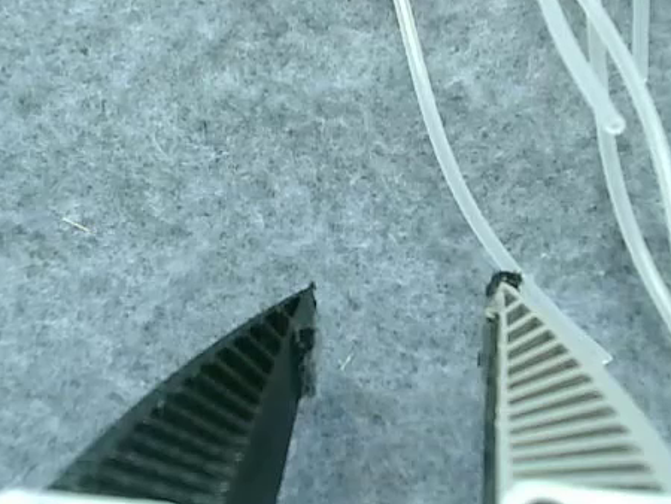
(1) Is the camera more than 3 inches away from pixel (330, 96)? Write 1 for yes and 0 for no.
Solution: 1
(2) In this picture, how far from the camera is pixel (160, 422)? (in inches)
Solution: About 3.8 inches
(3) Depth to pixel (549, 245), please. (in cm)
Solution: About 13.3 centimetres
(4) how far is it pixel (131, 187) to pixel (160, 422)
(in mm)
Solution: About 66 millimetres
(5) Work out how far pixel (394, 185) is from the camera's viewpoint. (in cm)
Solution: About 13.8 centimetres
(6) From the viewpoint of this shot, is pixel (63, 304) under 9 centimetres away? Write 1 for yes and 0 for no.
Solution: 0
